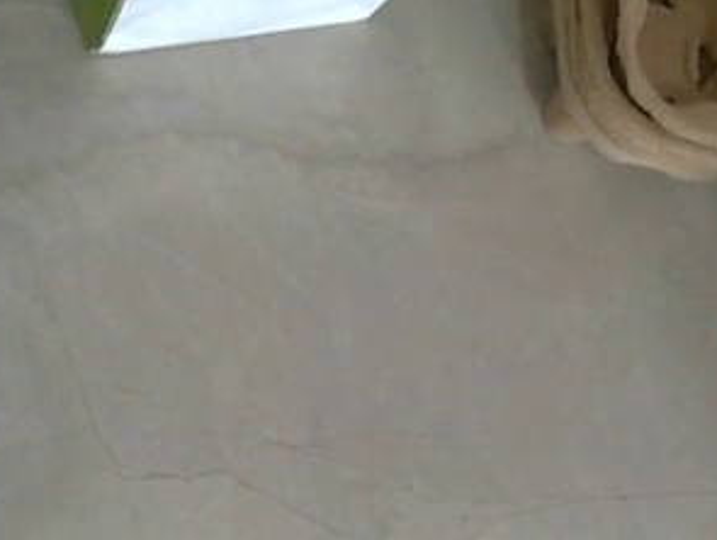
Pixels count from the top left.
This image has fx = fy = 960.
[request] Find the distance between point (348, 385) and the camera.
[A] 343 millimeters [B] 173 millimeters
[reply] [A]
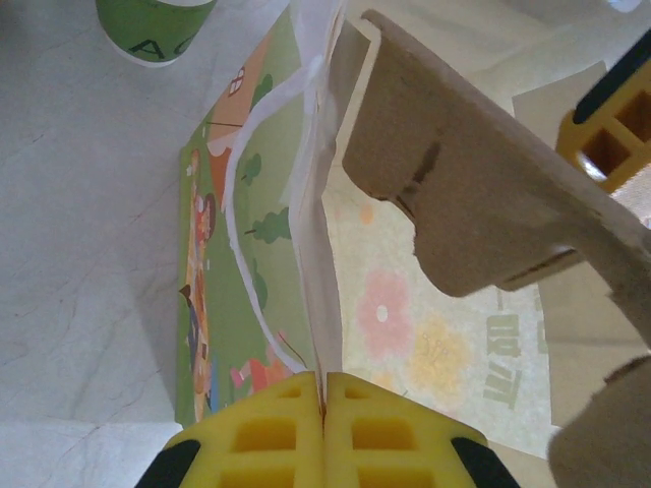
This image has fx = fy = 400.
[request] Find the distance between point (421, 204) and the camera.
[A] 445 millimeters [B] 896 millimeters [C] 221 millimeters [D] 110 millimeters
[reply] [D]
